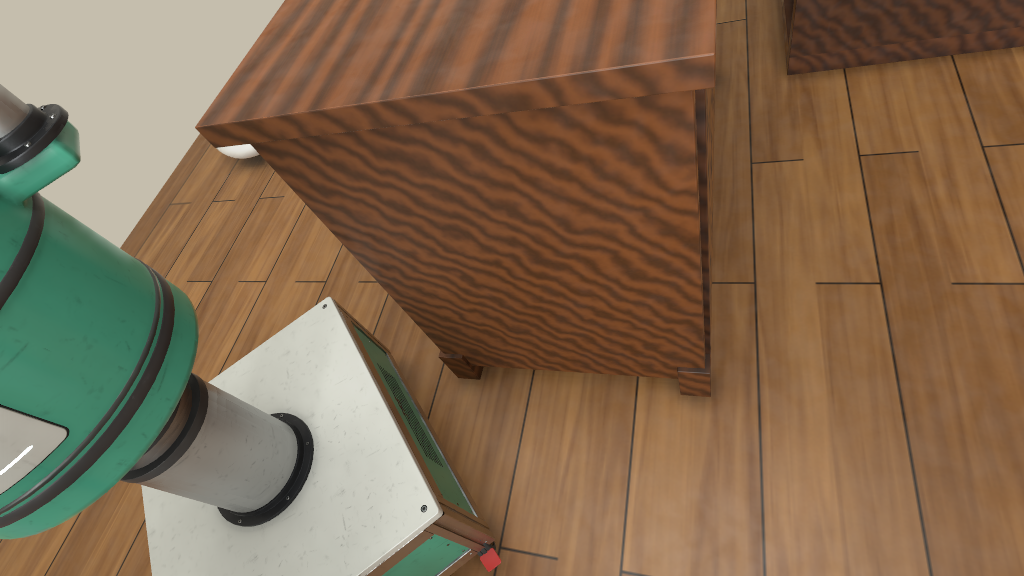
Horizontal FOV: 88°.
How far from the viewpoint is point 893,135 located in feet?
4.267

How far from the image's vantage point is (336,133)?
2.160 feet

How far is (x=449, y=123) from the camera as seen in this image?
606mm

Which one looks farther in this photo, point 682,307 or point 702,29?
point 682,307

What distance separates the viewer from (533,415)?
3.917 feet

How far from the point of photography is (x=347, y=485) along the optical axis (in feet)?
2.899

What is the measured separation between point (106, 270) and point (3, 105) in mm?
175

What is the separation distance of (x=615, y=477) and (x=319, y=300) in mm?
1009

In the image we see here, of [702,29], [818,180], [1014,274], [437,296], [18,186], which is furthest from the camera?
[818,180]

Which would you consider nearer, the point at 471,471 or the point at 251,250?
the point at 471,471

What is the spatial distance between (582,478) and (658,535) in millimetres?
176

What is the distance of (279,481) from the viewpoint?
2.904 ft

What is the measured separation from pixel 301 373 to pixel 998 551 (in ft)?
3.993

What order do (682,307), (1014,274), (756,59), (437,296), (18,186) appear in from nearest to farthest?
(18,186) → (682,307) → (437,296) → (1014,274) → (756,59)

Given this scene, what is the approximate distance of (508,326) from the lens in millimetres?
1025

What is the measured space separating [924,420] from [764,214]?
548 millimetres

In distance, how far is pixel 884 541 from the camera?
0.884 m

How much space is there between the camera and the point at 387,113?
571 millimetres

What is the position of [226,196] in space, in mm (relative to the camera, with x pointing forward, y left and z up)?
(2071, 1108, 355)

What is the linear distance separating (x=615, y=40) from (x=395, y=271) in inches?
22.28

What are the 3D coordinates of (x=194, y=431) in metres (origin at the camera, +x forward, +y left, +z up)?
(0.735, 0.437, -0.198)

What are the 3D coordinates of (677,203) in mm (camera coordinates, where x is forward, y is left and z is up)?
(643, -199, 102)
